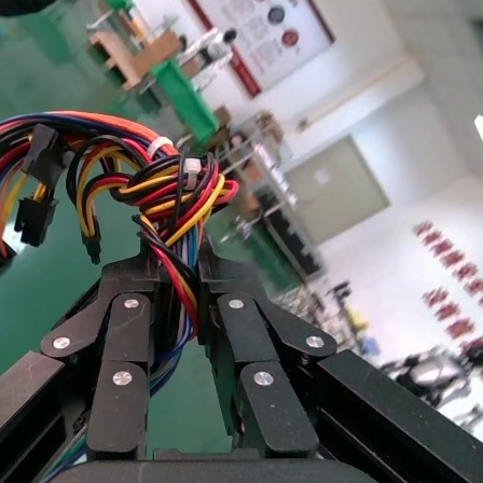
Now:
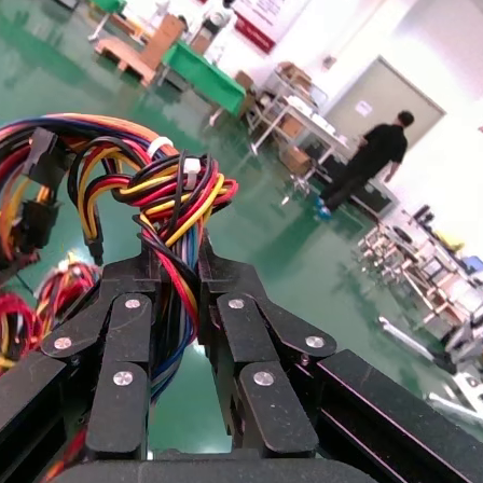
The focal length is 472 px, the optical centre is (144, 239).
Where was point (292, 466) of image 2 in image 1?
on the gripper
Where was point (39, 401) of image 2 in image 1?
on the gripper
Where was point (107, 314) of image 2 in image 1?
on the gripper
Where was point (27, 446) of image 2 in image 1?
on the gripper
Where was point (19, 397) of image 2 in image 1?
on the gripper
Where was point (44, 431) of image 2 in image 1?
on the gripper
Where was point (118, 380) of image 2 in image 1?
on the gripper
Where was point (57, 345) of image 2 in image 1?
on the gripper
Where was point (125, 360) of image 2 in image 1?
on the gripper
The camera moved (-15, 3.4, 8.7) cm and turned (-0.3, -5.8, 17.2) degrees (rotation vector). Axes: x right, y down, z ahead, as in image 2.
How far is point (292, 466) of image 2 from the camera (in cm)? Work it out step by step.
Match in image 1: it moves with the camera, so can't triangulate
Depth by eye ≈ 6.4 cm
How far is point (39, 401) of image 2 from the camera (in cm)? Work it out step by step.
Match in image 1: it moves with the camera, so can't triangulate
Depth by eye ≈ 8.7 cm
